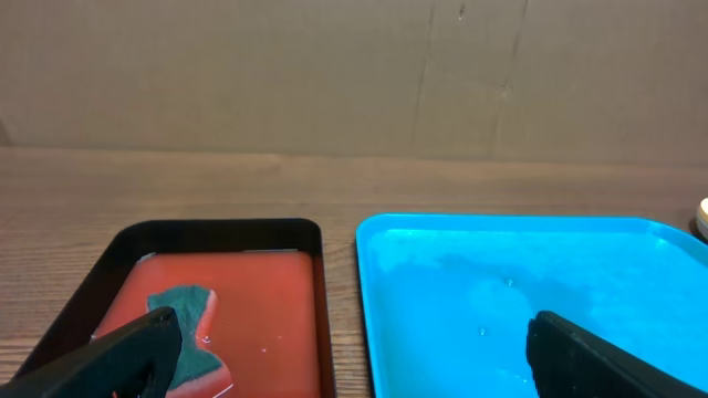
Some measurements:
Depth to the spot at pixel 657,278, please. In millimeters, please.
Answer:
382 mm
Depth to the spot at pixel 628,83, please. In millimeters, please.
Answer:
610 mm
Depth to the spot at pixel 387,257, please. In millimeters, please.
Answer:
383 mm
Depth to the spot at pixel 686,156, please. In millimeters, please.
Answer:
689 mm
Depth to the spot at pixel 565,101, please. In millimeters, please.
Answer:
617 mm
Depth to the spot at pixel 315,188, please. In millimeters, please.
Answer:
514 mm
